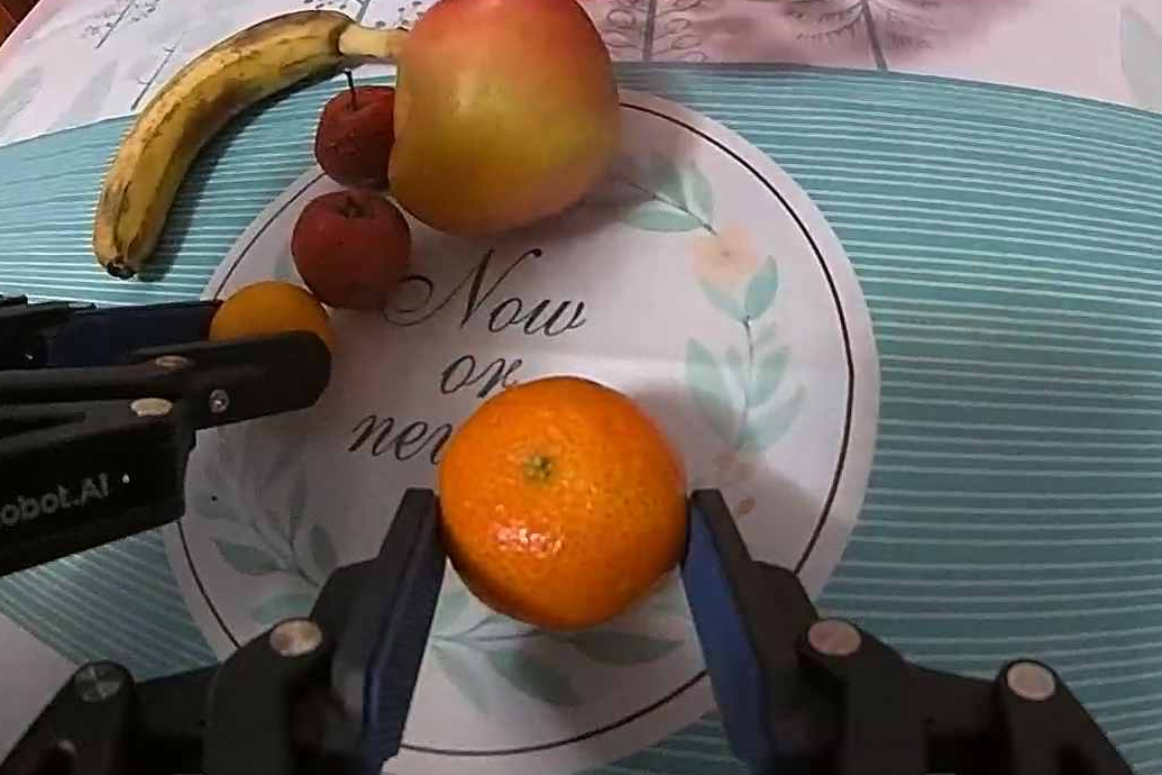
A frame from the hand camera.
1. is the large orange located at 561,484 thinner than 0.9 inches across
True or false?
false
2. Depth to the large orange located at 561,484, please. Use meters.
0.104
